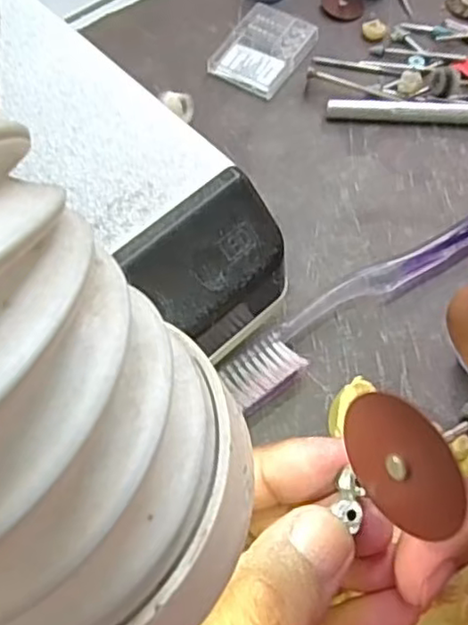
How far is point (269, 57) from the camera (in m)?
0.298
